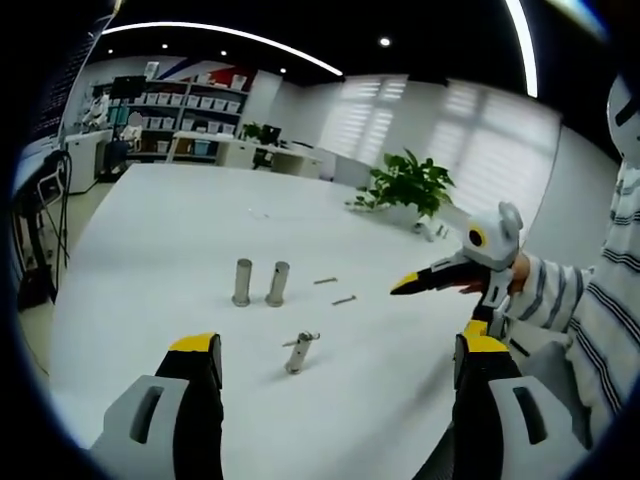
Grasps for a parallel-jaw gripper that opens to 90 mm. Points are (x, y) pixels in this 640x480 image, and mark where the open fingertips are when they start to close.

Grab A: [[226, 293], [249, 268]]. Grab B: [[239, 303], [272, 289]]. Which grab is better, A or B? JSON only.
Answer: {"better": "A", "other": "misses"}

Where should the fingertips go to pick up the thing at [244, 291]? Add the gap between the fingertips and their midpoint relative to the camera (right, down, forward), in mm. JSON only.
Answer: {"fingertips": [[227, 280], [257, 284]], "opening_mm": 41, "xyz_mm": [-118, 48, 251]}

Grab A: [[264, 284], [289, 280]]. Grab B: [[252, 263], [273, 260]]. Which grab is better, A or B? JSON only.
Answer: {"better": "A", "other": "misses"}

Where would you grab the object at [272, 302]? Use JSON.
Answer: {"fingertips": [[263, 280], [292, 288]]}

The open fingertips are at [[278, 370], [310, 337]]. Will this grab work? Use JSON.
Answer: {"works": true}

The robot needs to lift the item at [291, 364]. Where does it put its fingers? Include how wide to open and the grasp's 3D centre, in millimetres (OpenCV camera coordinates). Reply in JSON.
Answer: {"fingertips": [[295, 332], [295, 377]], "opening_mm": 57, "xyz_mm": [-39, 109, 190]}

